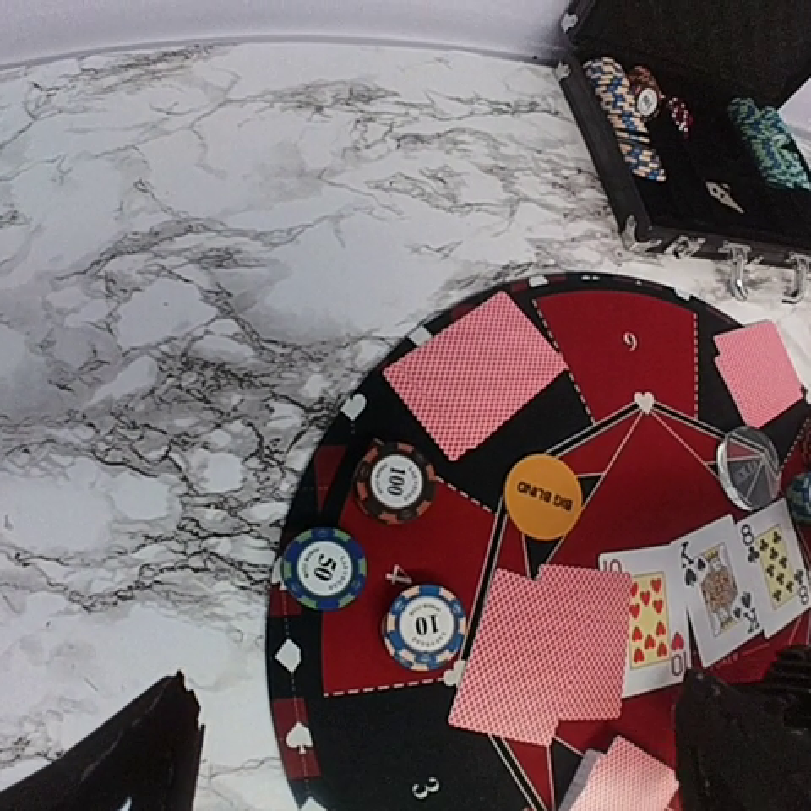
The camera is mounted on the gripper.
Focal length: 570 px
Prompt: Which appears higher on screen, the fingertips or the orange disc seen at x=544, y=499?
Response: The orange disc seen at x=544, y=499.

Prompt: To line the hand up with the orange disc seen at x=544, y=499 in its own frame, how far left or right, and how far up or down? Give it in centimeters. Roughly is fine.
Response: 6 to the right, then 9 down

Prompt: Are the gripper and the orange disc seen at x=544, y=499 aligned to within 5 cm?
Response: Nope.

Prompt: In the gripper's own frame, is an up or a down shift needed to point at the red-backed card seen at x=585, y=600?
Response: down

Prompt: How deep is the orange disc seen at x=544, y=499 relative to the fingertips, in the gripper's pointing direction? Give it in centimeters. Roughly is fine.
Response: 20

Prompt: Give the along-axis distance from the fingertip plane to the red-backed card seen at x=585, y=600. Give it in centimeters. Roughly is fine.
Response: 17

